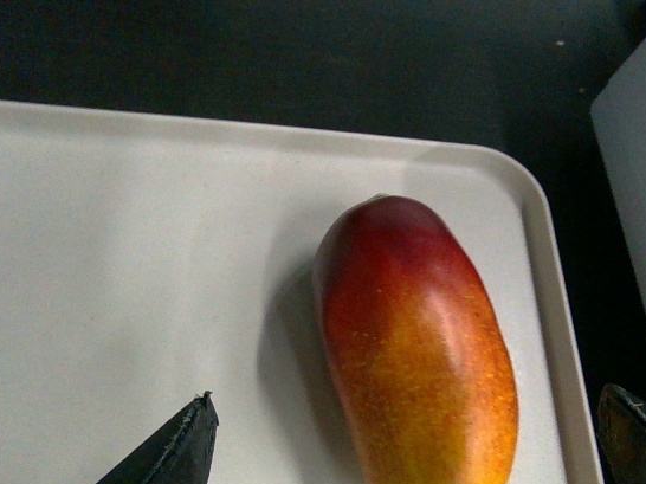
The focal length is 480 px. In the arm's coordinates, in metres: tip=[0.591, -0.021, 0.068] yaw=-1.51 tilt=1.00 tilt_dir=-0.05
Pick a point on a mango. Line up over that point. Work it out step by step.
Mango: pixel (418, 367)
Where the gripper would land: (371, 436)
Error right in the picture ≈ 0.011 m
Error up in the picture ≈ 0.016 m
Picture right, in the arm's axes = (cos(yaw), sin(yaw)) = (cos(-1.51), sin(-1.51)) = (0.061, -0.998)
Picture up, in the arm's axes = (-sin(yaw), cos(yaw)) = (0.998, 0.061)
Move = error right × picture right + error up × picture up = 0.011 × (0.061, -0.998) + 0.016 × (0.998, 0.061) = (0.017, -0.010) m
Goal = tip + move = (0.591, -0.021) + (0.017, -0.010) = (0.608, -0.031) m
Distance to move = √(0.017² + (-0.010)²) = 0.01972 m
Lined up before the move (within 0.02 m)? 0.01972 < 0.02, so yes
